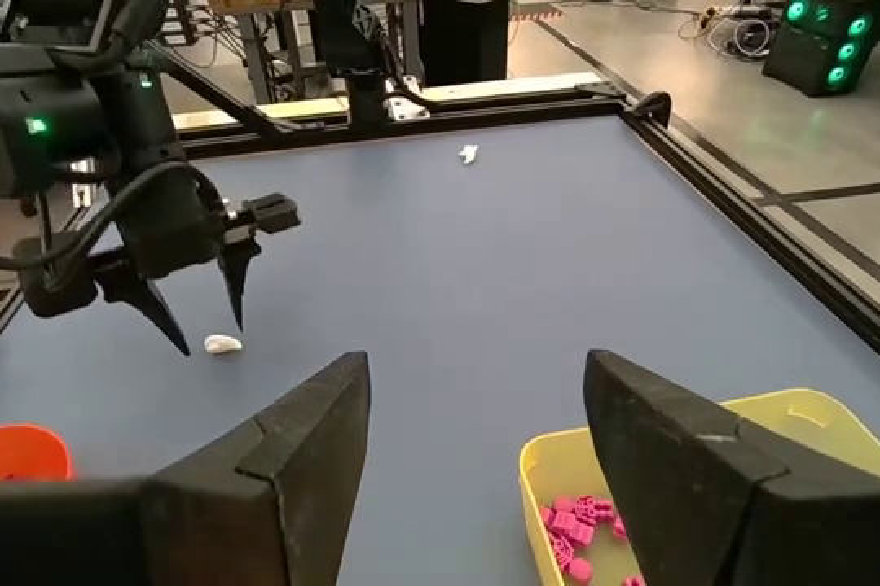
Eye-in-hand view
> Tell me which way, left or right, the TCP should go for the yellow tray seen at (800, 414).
right
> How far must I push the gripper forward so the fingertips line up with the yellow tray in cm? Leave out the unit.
16.6
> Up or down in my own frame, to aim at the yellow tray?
down
